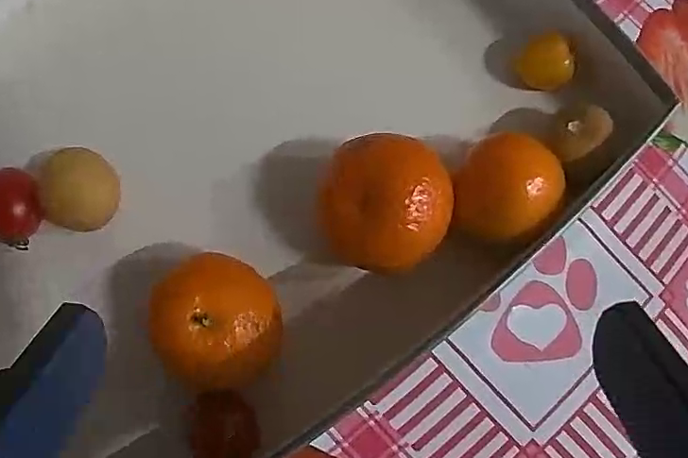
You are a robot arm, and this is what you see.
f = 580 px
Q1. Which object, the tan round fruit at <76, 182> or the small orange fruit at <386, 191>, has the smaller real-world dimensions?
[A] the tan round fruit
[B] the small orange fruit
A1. A

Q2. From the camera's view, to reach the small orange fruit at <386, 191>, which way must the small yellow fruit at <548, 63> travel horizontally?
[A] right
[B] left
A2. B

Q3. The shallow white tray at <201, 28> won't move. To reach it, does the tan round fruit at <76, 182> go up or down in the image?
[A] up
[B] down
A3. A

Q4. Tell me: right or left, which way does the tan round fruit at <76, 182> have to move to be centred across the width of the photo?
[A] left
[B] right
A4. B

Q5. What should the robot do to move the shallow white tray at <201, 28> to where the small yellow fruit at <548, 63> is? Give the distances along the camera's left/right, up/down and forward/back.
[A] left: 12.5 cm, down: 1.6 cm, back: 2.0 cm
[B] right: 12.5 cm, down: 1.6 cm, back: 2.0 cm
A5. B

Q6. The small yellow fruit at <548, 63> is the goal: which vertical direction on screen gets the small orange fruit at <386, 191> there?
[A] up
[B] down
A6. A

